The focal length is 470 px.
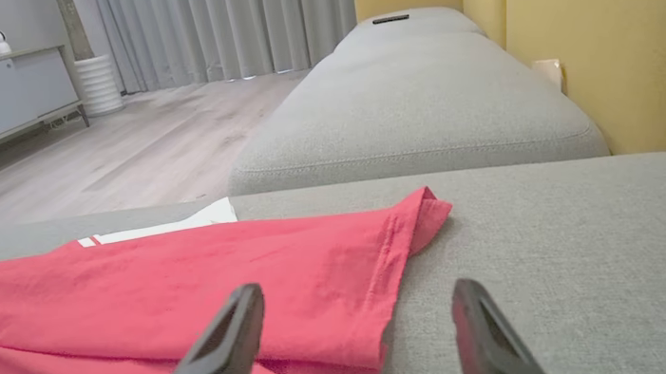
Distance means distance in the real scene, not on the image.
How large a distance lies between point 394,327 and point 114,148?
2485mm

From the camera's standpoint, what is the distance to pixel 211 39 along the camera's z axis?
3958mm

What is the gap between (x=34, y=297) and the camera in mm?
282

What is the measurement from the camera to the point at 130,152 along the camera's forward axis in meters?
2.312

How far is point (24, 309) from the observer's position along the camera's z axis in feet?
0.886

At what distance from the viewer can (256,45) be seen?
3924mm

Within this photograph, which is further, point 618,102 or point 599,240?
point 618,102

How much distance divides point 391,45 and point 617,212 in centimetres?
109.8

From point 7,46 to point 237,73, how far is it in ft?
5.187

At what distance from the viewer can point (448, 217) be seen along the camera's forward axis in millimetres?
341

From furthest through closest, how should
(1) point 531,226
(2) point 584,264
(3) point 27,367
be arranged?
1. (1) point 531,226
2. (2) point 584,264
3. (3) point 27,367

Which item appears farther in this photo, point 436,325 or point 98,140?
point 98,140

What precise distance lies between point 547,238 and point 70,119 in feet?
11.912

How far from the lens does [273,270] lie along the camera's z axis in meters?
0.267

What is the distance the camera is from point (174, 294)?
0.868 feet

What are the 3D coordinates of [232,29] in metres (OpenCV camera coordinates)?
(-0.784, -1.214, 3.912)

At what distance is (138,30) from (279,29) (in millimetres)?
1150

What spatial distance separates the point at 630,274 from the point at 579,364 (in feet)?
0.266

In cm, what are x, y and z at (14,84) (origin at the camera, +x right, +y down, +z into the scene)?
(-166.5, -52.7, 257.9)

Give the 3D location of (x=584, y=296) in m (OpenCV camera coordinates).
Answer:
(0.135, 0.058, 0.238)

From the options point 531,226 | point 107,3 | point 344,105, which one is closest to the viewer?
point 531,226

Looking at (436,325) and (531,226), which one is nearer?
(436,325)

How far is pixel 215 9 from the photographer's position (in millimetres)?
3860
